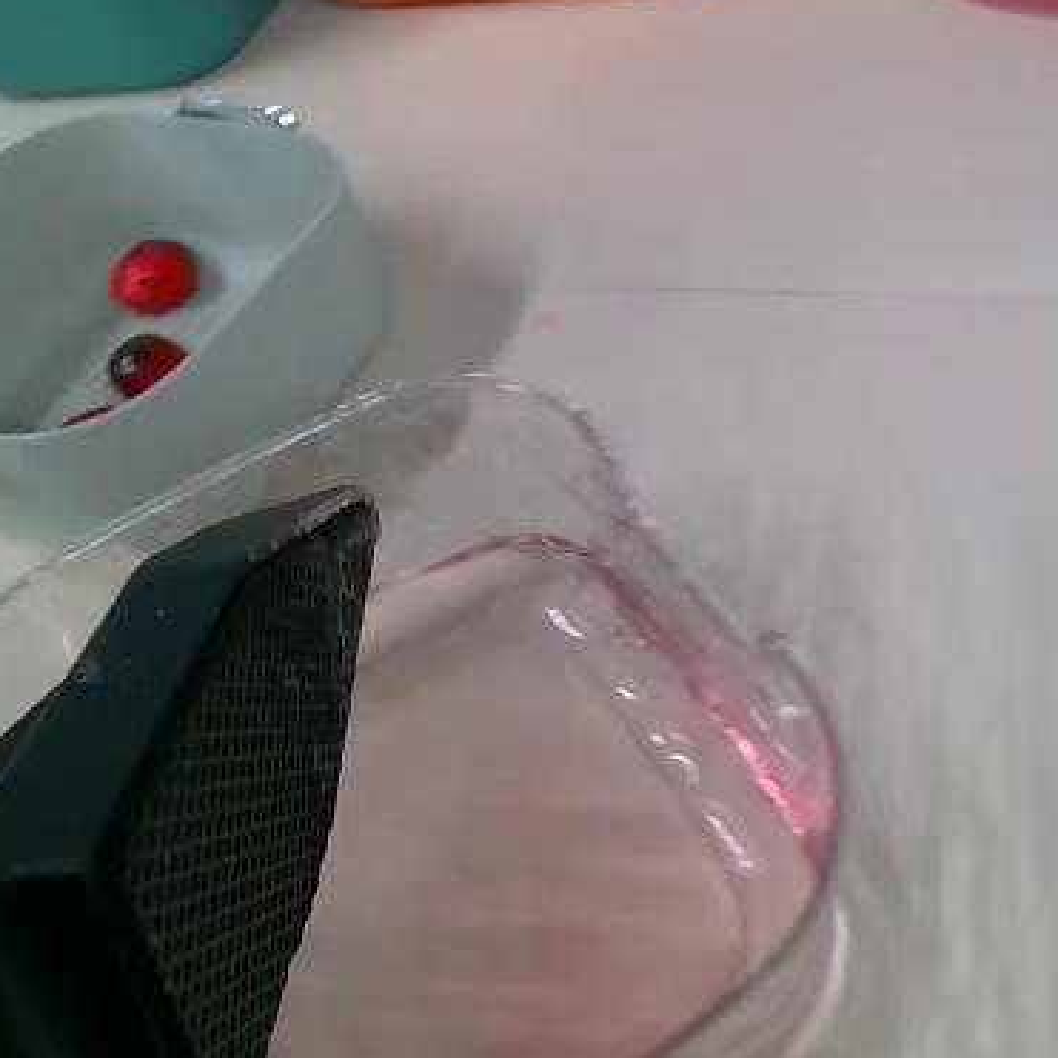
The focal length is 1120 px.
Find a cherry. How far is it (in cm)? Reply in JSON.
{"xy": [158, 275], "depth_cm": 40.1}
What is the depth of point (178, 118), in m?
0.38
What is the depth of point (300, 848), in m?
0.08
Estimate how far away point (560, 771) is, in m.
0.24
